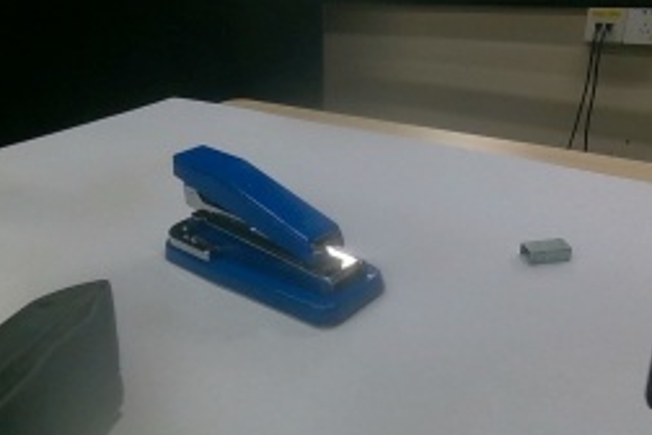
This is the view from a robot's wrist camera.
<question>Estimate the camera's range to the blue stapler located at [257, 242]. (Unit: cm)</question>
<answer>roughly 29.5 cm</answer>
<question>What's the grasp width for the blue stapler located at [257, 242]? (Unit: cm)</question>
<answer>roughly 5.6 cm</answer>
